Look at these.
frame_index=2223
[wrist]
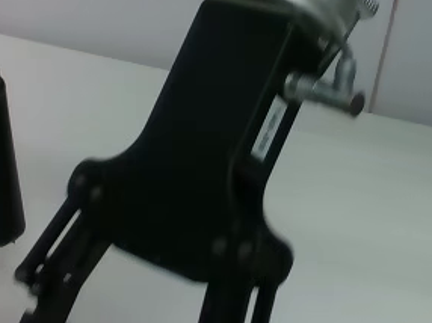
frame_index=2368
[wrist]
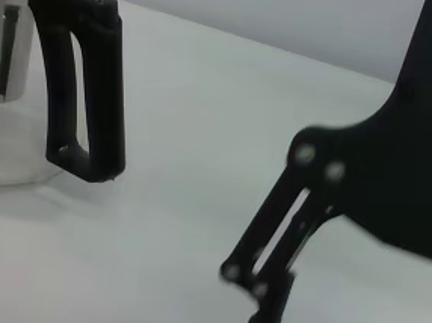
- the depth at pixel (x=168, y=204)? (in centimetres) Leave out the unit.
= 50.6
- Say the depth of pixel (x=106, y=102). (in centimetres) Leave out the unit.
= 44.7
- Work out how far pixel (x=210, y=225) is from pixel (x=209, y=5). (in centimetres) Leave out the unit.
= 42.0
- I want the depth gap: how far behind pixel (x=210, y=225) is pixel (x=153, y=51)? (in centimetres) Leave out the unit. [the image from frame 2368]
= 26.0
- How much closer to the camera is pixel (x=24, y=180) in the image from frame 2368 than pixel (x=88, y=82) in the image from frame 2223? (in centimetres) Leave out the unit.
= 29.2
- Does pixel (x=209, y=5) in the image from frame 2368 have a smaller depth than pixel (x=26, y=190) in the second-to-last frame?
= No
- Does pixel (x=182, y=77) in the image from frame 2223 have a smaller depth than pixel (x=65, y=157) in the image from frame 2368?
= Yes
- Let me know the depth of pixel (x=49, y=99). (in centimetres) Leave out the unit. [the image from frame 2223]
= 73.1
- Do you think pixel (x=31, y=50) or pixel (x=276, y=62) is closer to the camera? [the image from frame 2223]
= pixel (x=276, y=62)
